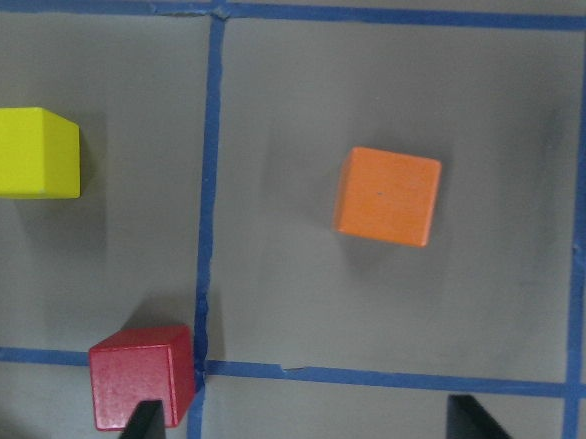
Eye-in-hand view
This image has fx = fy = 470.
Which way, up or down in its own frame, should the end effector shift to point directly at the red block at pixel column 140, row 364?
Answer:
down
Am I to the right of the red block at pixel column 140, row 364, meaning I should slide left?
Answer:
yes
